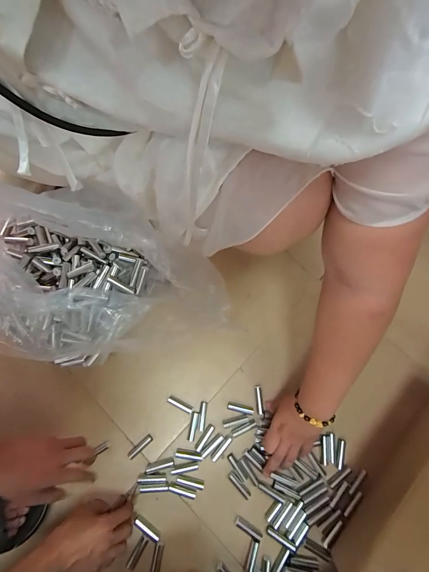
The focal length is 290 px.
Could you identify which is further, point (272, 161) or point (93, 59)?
point (272, 161)

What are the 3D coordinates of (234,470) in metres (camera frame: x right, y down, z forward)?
(0.036, 0.333, 0.513)

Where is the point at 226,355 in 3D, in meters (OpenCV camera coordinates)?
(0.024, 0.141, 0.584)

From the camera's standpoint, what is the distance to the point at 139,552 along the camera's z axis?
471mm

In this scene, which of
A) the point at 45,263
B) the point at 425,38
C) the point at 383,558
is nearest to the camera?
the point at 425,38

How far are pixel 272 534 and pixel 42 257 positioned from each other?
24.33 inches

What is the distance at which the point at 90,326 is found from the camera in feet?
1.637

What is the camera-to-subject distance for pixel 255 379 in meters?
0.566

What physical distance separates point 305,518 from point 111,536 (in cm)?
32.3

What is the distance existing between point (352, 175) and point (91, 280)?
41.5 centimetres

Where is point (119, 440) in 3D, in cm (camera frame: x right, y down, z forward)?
(-17.5, 28.4, 52.2)

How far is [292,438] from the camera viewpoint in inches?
18.83

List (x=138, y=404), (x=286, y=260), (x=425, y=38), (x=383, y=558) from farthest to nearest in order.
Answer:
(x=286, y=260) > (x=138, y=404) > (x=383, y=558) > (x=425, y=38)

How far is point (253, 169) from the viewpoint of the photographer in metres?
0.249

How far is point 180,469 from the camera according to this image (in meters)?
0.509

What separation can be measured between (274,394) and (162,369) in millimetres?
230

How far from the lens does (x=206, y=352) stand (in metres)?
0.591

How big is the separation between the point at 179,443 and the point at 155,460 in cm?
5.1

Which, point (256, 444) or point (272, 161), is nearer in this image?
point (272, 161)

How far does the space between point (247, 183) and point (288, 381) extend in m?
0.432

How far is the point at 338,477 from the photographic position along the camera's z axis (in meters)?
0.517

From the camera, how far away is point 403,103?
0.167 m

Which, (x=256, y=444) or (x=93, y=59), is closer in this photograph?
(x=93, y=59)
